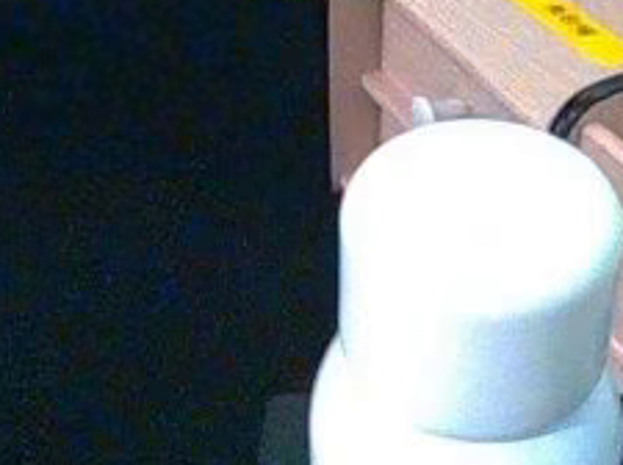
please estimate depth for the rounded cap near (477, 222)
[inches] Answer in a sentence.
Measured from the camera, the rounded cap near (477, 222) is 4.8 in away.
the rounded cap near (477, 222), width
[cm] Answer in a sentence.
Edge to edge, the rounded cap near (477, 222) spans 3.1 cm.
